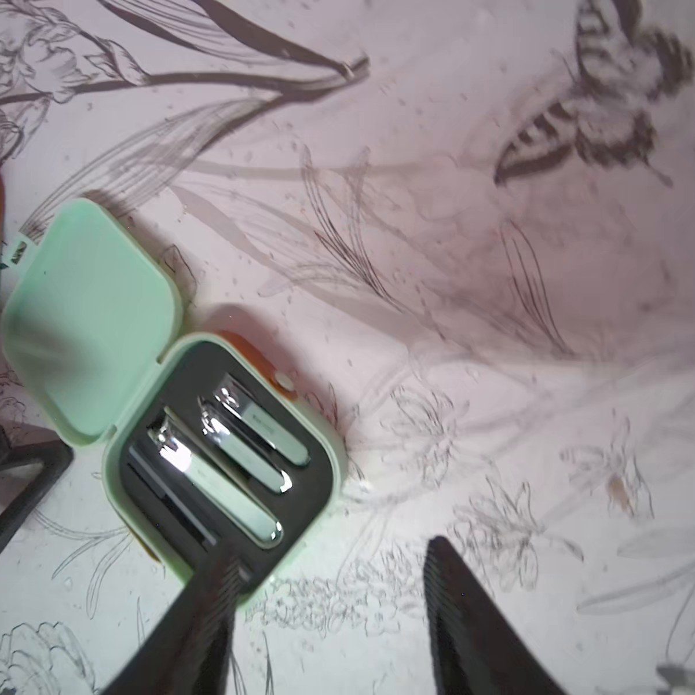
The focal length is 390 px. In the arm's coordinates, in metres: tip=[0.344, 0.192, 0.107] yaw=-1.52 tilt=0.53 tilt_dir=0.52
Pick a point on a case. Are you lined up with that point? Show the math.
Case: at (95, 346)
Spot straight below the gripper: (386, 452)
Gap right in the picture ~ -0.171 m
Gap up in the picture ~ 0.048 m
Picture right, in the arm's axes = (cos(yaw), sin(yaw)) = (cos(-1.52), sin(-1.52)) = (0.051, -0.999)
Picture up, in the arm's axes = (-sin(yaw), cos(yaw)) = (0.999, 0.051)
Move = gap right * picture right + gap up * picture up = -0.171 * (0.051, -0.999) + 0.048 * (0.999, 0.051) = (0.039, 0.173) m
New position = tip + move = (0.344, 0.192) + (0.039, 0.173) = (0.383, 0.365) m
Length of the move = sqrt(0.039**2 + 0.173**2) = 0.177 m
Lined up (within 0.02 m)? 0.177 >= 0.02, so no
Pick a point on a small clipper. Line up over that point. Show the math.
Small clipper: at (230, 394)
Spot straight below the gripper: (386, 452)
Gap right in the picture ~ -0.077 m
Gap up in the picture ~ 0.025 m
Picture right, in the arm's axes = (cos(yaw), sin(yaw)) = (cos(-1.52), sin(-1.52)) = (0.051, -0.999)
Picture up, in the arm's axes = (-sin(yaw), cos(yaw)) = (0.999, 0.051)
Move = gap right * picture right + gap up * picture up = -0.077 * (0.051, -0.999) + 0.025 * (0.999, 0.051) = (0.021, 0.078) m
New position = tip + move = (0.344, 0.192) + (0.021, 0.078) = (0.365, 0.270) m
Length of the move = sqrt(0.021**2 + 0.078**2) = 0.081 m
Lined up before moving (within 0.02 m)? 0.081 >= 0.02, so no
